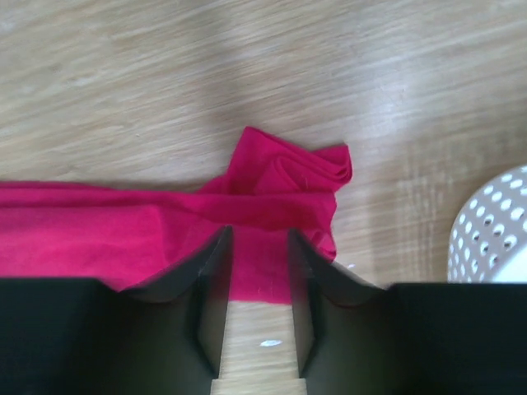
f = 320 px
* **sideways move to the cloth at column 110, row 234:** Left by 0.100 metres.
